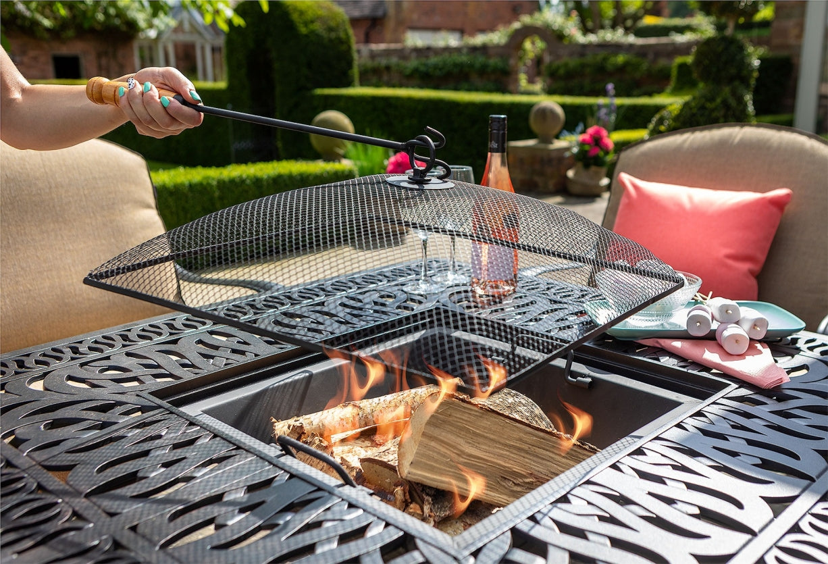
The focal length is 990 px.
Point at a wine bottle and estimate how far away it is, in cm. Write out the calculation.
Location: (494, 224)
Edge pixels: (493, 302), (498, 115)
Apparent size = √((498 − 493)² + (302 − 115)²) = 187 px
True size ≈ 30.7 cm
Depth = focal length × true size / apparent size = 990 × 30.7 / 187 = 162.5 cm
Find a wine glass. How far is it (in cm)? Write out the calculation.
Location: (424, 274)
Edge pixels: (422, 292), (429, 171)
Apparent size = √((429 − 422)² + (292 − 171)²) = 121 px
True size ≈ 21.3 cm
Depth = focal length × true size / apparent size = 990 × 21.3 / 121 = 174.3 cm
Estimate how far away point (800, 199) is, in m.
1.967
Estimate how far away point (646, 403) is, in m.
1.526
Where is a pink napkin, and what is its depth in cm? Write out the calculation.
Location: (728, 362)
Edge pixels: (640, 340), (789, 378)
Apparent size = √((789 − 640)² + (378 − 340)²) = 154 px
True size ≈ 24.2 cm
Depth = focal length × true size / apparent size = 990 × 24.2 / 154 = 155.6 cm
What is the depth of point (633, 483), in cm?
123.1
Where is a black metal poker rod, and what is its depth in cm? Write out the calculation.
Location: (343, 134)
Edge pixels: (174, 97), (447, 167)
Apparent size = √((447 − 174)² + (167 − 97)²) = 282 px
True size ≈ 38.9 cm
Depth = focal length × true size / apparent size = 990 × 38.9 / 282 = 136.6 cm
